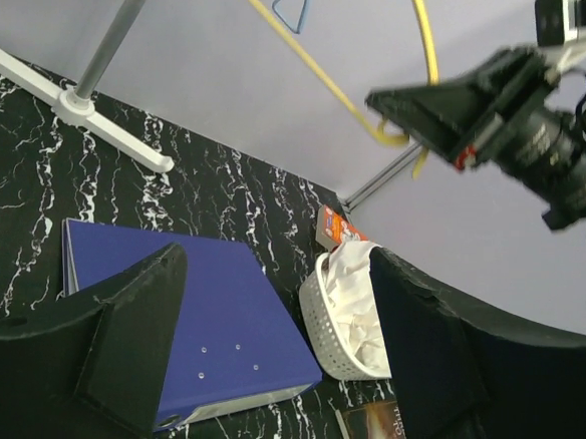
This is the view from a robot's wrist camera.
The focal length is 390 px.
- Left of the end effector or right of it, where's the blue binder?
- Left, as far as I can tell.
- What is the forward (approach-axis) distance from the jaw tips to the blue binder?
- 9.1 cm ahead.
